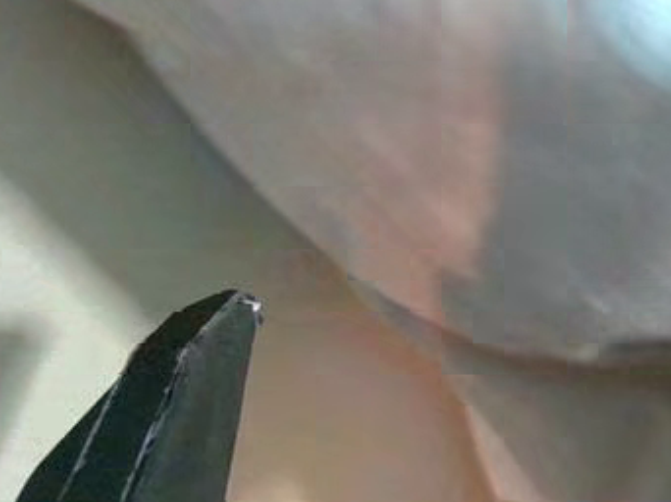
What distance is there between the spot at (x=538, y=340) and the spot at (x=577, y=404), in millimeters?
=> The distance is about 23 mm.
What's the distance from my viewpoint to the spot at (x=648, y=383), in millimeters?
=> Approximately 107 mm.
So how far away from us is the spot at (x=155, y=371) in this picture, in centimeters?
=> Roughly 8.8 cm.
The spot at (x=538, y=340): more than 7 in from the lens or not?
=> Nope.
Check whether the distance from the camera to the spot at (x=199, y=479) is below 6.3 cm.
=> Nope.
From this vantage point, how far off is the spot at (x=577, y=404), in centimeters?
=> Looks like 12.0 cm.
